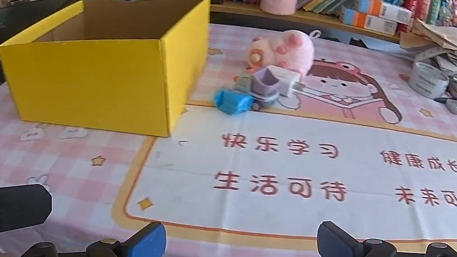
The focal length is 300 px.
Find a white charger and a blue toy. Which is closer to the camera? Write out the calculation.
White charger: pixel (287, 80), depth ≈ 41.1 cm
Blue toy: pixel (233, 101), depth ≈ 36.6 cm
Comparison: 36.6 < 41.1
Closer to the camera: blue toy
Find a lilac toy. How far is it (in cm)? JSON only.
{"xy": [267, 82], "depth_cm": 39.6}
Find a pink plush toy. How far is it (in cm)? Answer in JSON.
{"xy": [283, 52], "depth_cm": 43.5}
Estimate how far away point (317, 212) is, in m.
0.272
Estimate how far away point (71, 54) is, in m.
0.268
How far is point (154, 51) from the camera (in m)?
0.263
